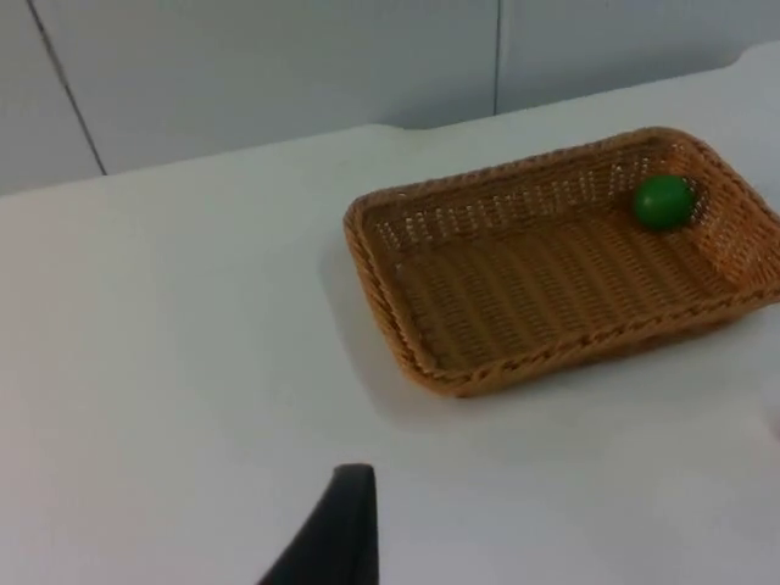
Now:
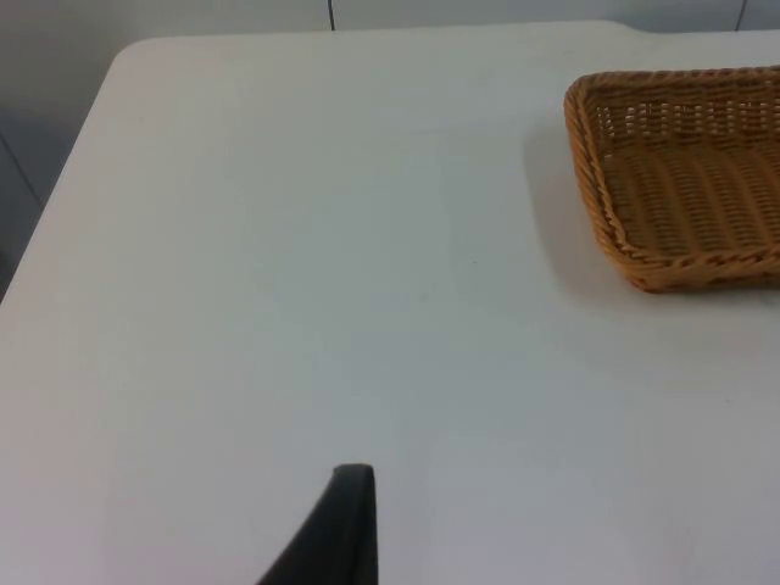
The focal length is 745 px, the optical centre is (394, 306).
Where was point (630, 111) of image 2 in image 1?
[409, 221]
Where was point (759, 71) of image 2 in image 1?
[516, 165]
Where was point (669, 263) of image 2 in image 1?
[469, 378]
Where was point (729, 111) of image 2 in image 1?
[497, 205]
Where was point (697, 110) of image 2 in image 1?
[469, 209]
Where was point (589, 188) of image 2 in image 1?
[382, 313]
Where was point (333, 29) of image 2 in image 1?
[102, 174]
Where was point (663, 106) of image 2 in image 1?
[438, 212]
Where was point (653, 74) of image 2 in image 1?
[422, 185]
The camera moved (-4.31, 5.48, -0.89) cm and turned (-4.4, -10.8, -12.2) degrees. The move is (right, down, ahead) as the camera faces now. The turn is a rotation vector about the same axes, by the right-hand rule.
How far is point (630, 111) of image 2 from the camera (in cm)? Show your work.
In image 1: (409, 221)
Lens distortion: small
With the camera's turn undone = (409, 221) rotated by (4.4, 10.8, 12.2) degrees = (576, 180)
Disparity in y = 180 - 111 = 69 px
Pixels from centre = 180 - 306 = -126 px
Depth = (focal length * move down - pixels from centre * move ahead) / disparity = (745 * 5.48 - (-126) * (-0.89)) / 69 = (4082.6 - 112.14) / 69 = 3970.46 / 69 = 57.5 cm
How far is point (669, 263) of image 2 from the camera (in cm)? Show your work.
In image 1: (469, 378)
Lens distortion: small
With the camera's turn undone = (469, 378) rotated by (4.4, 10.8, 12.2) degrees = (602, 352)
Disparity in y = 352 - 263 = 89 px
Pixels from centre = 352 - 306 = 46 px
Depth = (focal length * move down - pixels from centre * move ahead) / disparity = (745 * 5.48 - 46 * (-0.89)) / 89 = (4082.6 - (-40.94)) / 89 = 4123.54 / 89 = 46.3 cm
